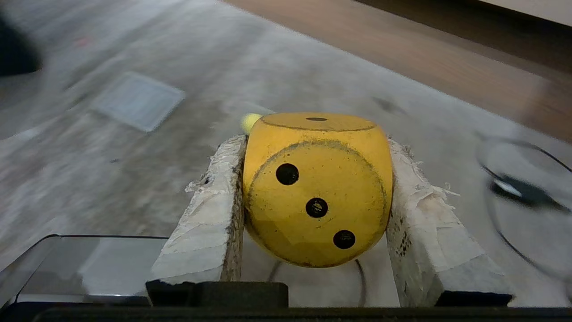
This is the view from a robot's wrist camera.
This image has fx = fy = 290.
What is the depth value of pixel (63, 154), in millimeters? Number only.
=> 862
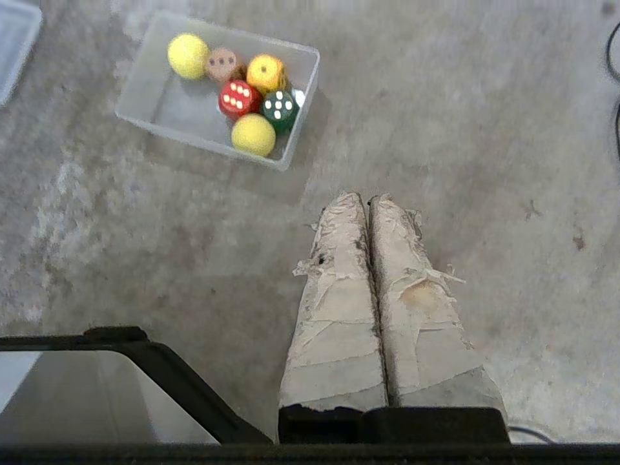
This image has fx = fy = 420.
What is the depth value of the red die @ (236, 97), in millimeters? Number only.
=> 624
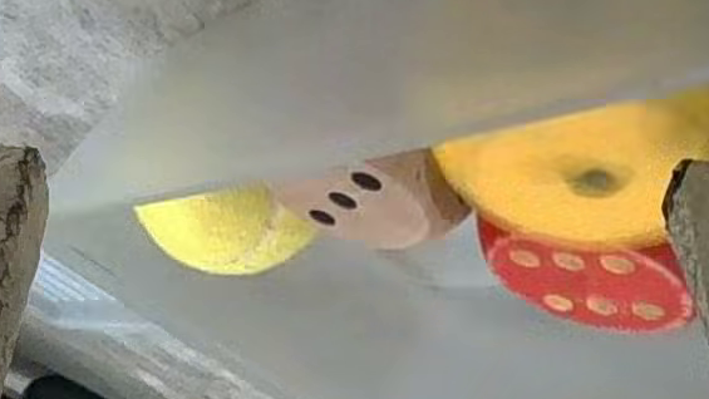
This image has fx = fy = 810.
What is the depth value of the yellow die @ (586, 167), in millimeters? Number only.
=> 165
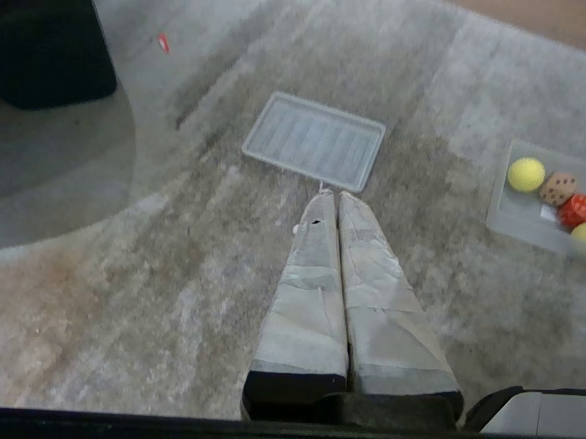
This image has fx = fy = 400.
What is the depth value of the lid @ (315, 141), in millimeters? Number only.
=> 860
